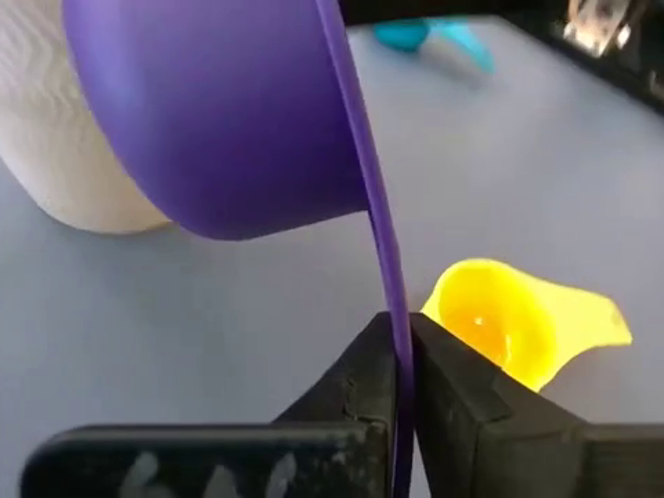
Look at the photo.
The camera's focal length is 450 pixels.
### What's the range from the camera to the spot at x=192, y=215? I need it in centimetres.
9.8 centimetres

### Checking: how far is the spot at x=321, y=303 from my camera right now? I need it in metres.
0.245 metres

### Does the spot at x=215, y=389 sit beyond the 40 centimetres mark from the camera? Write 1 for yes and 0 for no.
0

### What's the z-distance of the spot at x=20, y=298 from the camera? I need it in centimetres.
21.0 centimetres

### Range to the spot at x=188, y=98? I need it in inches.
3.2 inches

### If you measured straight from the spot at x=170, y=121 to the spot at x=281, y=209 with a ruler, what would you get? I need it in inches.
1.1 inches

